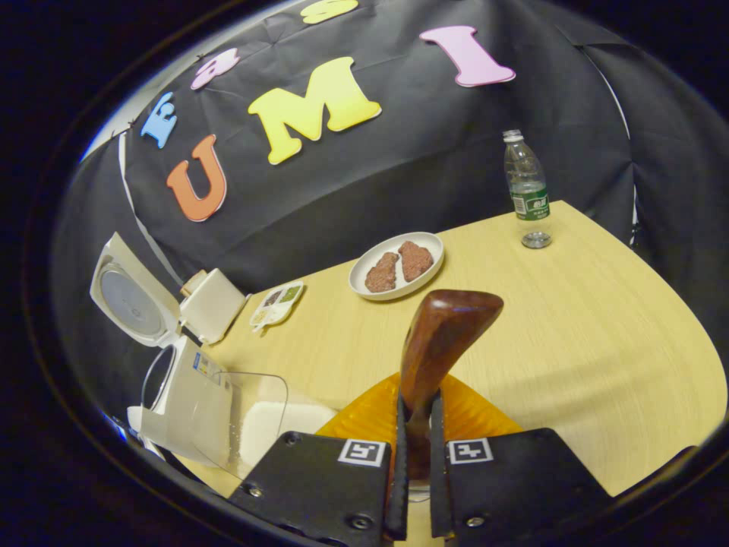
Question: Estimate the distance between the camera and the spot at pixel x=216, y=326. Use cm. Just the number.
Answer: 62.6

Question: I want to know how far the spot at pixel x=312, y=411 is from the camera. Use cm. Just the number.
Answer: 27.5

Question: depth check: the spot at pixel x=317, y=349 vs the spot at pixel x=254, y=293, which is farther
Answer: spot at pixel x=254, y=293

